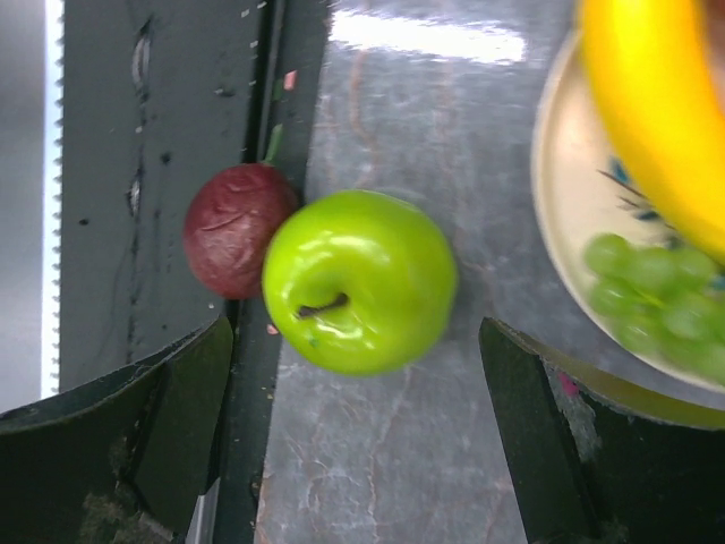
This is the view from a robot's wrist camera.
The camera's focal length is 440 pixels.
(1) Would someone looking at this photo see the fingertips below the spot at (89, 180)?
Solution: Yes.
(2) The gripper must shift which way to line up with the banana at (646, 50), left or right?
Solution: right
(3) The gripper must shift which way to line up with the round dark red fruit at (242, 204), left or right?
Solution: left
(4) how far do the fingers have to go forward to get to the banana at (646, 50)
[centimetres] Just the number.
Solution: 6.9
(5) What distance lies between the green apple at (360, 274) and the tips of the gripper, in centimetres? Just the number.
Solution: 2.4
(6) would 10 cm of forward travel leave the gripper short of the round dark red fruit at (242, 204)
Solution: No.
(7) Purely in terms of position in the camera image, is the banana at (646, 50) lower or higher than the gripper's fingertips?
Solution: Higher.
